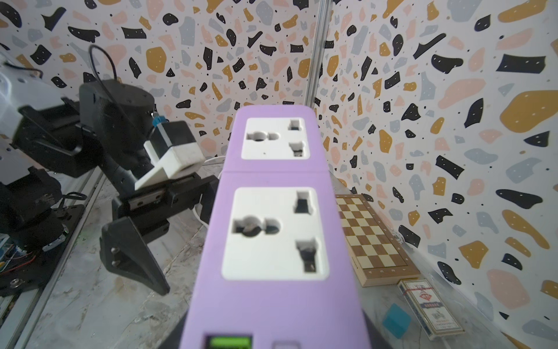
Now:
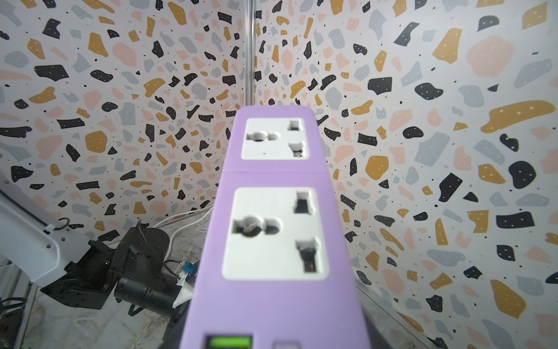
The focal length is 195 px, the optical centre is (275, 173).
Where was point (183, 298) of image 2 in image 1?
hidden
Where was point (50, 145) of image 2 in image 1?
[115, 55]
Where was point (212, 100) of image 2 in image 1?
[277, 28]
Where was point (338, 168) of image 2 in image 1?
[444, 116]
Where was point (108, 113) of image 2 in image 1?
[169, 27]
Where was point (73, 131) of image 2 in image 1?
[136, 43]
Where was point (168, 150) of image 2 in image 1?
[224, 83]
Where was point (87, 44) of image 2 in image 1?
out of view
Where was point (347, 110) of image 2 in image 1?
[488, 18]
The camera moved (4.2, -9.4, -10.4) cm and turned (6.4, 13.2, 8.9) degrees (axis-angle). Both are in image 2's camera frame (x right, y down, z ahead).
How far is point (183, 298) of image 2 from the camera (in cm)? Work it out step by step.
Same point in image 1: hidden, so can't triangulate
Estimated depth ≈ 33.7 cm
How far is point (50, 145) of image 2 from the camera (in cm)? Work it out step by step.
Same point in image 1: (115, 55)
Lens distortion: small, but non-square pixels can throw off triangulation
Estimated depth ≈ 55.2 cm
